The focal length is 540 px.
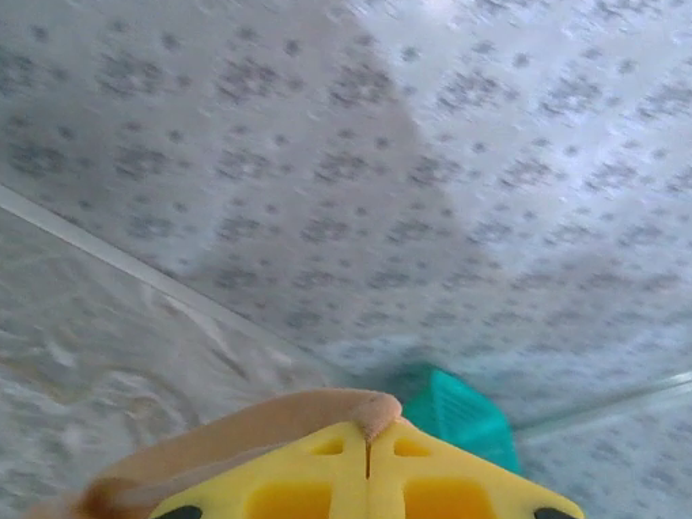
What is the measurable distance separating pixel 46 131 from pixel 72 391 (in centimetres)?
21.3

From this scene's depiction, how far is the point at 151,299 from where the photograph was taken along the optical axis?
1.778ft

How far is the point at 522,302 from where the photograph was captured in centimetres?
67.3

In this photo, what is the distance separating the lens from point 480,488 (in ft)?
0.22

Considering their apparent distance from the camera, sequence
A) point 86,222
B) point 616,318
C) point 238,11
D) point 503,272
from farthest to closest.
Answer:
point 616,318
point 503,272
point 86,222
point 238,11

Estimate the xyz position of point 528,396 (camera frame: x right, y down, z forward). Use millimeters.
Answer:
(313, 234, 910)

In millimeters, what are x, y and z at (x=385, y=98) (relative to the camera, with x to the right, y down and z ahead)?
(32, -129, 424)

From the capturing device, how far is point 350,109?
0.43 metres

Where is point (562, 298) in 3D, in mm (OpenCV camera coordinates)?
(274, 49, 669)

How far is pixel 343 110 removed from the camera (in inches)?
17.00

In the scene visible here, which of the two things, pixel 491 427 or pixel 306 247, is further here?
pixel 491 427

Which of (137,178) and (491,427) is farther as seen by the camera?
(491,427)

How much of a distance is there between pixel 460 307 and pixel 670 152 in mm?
295

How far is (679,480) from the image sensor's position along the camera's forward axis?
2.677 feet

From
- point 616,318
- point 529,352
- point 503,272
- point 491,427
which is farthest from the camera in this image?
point 491,427

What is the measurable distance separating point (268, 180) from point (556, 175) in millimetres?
271

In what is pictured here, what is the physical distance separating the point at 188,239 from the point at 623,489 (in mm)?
794

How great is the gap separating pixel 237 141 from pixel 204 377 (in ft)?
0.82

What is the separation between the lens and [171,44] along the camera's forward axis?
0.38m

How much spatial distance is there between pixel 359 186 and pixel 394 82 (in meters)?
0.12

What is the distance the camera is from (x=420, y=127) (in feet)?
1.47

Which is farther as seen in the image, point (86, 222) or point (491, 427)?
point (491, 427)

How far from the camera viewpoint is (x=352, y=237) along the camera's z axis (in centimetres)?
55.6
